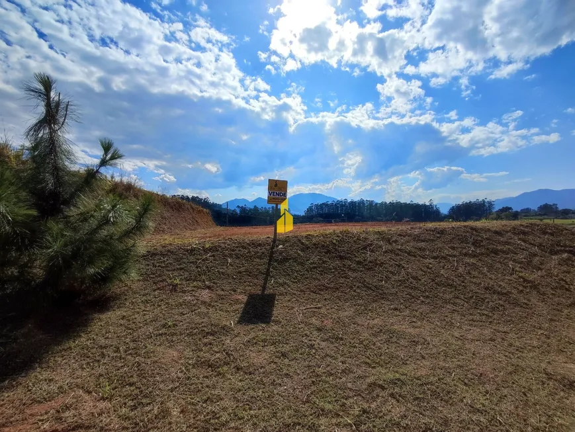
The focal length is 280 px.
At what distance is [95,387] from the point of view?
2.69 metres

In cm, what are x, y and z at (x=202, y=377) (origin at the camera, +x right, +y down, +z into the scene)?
(-84, 161, 283)

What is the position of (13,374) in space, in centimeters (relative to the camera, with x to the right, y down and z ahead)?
(-271, 157, 281)

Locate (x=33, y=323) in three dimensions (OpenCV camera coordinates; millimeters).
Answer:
(-3133, 1330, 3502)

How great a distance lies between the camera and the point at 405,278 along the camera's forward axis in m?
5.20

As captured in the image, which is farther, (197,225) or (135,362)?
(197,225)

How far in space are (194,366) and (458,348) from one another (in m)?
3.18

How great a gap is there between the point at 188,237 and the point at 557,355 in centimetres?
703

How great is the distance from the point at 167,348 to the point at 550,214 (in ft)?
65.7

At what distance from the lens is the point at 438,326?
4.07m

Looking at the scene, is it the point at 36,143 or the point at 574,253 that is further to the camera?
the point at 574,253

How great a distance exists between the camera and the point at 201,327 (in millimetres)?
3617

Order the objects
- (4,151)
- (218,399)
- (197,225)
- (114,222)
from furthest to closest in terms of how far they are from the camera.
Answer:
(197,225) > (4,151) > (114,222) > (218,399)

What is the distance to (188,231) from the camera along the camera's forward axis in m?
11.4

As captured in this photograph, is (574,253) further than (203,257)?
Yes

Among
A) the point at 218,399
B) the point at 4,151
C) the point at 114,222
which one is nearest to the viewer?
the point at 218,399

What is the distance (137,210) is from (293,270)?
2725 millimetres

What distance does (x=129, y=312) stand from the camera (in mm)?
3896

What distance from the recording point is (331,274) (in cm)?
512

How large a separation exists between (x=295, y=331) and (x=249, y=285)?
1.34 meters

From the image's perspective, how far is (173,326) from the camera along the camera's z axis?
3.62 meters

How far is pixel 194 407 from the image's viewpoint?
2490 mm

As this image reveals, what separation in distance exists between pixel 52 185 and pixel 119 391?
2721 millimetres
